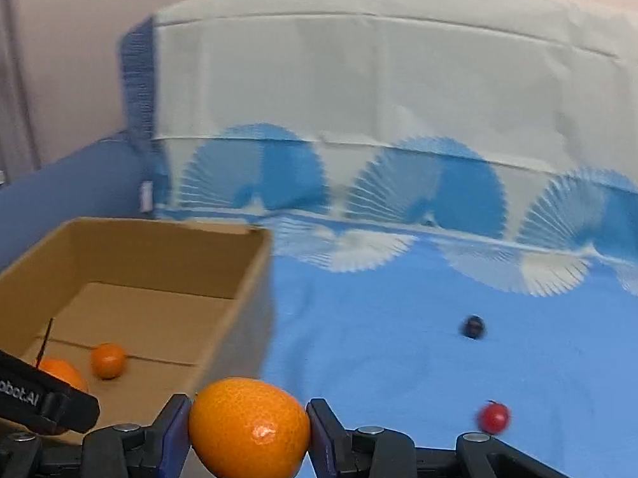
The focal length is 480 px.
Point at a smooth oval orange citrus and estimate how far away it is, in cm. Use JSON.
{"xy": [248, 428], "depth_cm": 11.8}
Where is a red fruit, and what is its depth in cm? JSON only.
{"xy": [493, 419], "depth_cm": 40.5}
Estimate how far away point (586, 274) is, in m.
0.605
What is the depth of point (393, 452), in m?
0.087
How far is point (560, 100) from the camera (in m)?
0.585
